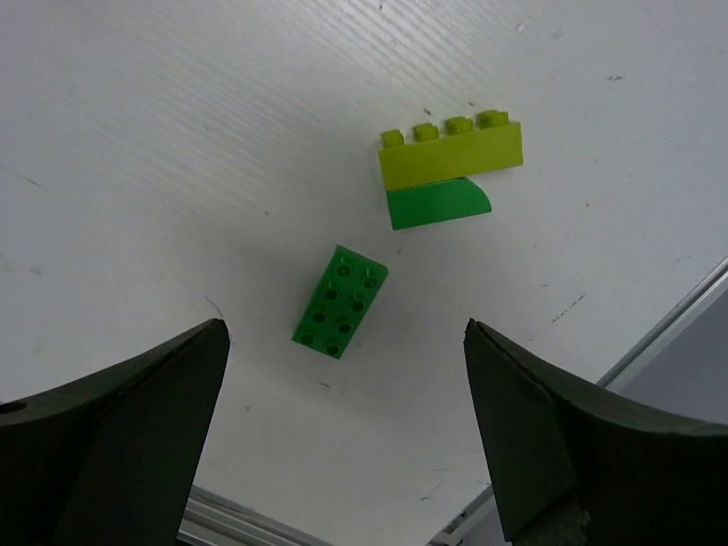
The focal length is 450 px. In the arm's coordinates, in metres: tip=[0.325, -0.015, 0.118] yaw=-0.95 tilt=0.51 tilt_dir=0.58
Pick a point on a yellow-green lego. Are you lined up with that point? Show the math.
Yellow-green lego: pixel (469, 150)
Spot straight below the gripper: (349, 239)
Gap right in the image ~ 0.054 m
Gap up in the image ~ 0.051 m
Image right, in the arm's axes = (cos(yaw), sin(yaw)) = (cos(-0.95), sin(-0.95)) = (0.582, -0.813)
Image up, in the arm's axes = (-sin(yaw), cos(yaw)) = (0.813, 0.582)
Move = gap right * image right + gap up * image up = 0.054 * (0.582, -0.813) + 0.051 * (0.813, 0.582) = (0.073, -0.014) m
New position = tip + move = (0.325, -0.015) + (0.073, -0.014) = (0.398, -0.029) m
Length of the move = sqrt(0.073**2 + (-0.014)**2) = 0.074 m
Lined up (within 0.02 m)? 0.074 >= 0.02, so no
